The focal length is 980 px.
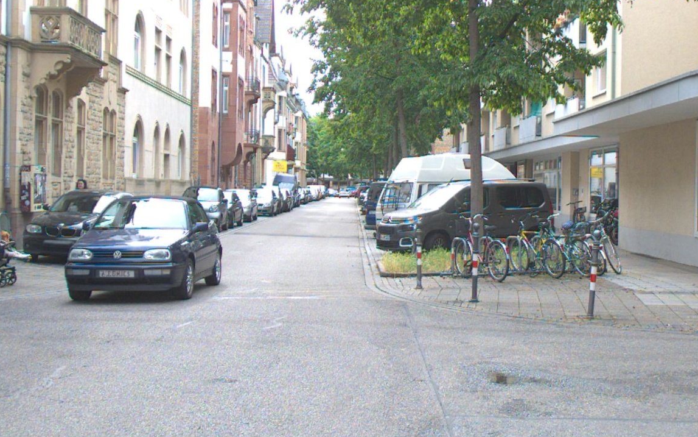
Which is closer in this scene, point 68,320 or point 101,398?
point 101,398

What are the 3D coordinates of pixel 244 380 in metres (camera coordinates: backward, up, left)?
(-7.58, -1.17, 0.79)

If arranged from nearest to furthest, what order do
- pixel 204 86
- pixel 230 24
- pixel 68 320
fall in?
1. pixel 68 320
2. pixel 204 86
3. pixel 230 24

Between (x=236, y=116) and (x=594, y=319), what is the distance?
154ft

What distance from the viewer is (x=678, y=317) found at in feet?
40.2

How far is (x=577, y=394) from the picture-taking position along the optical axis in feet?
23.3

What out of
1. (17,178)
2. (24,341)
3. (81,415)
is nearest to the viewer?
(81,415)

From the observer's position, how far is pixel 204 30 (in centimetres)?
5338

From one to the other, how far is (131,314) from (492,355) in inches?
192

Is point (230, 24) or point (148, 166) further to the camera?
point (230, 24)

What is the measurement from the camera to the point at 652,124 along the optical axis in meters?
23.2

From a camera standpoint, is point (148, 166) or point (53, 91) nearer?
point (53, 91)

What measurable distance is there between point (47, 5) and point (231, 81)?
32.8 metres

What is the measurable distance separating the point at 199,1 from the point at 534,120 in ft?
66.8

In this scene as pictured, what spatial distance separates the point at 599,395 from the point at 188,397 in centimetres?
296

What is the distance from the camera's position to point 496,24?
20.9 metres

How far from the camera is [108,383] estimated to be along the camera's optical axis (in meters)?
7.49

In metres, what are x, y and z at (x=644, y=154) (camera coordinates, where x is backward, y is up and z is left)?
(-23.81, 1.50, -7.26)

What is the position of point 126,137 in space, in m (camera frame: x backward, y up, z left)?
(-34.46, 2.69, 7.66)

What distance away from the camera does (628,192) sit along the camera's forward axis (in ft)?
82.3

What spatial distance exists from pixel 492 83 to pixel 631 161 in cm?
529

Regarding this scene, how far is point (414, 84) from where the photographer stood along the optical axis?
41565mm

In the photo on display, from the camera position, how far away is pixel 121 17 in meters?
33.2
